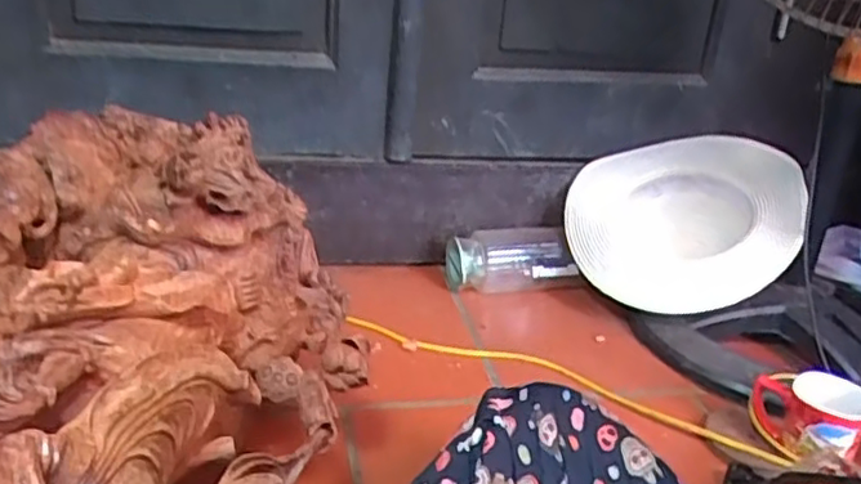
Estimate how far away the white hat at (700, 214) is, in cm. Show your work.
Edge pixels: (563, 217), (806, 217)
Real span ≈ 32.5 cm
Span in pixels = 806 − 563 = 243 px
Focal length ≈ 760 px
Distance = focal length × real span ÷ span in pixels = 760 × 32.5 ÷ 243 = 101.6 cm
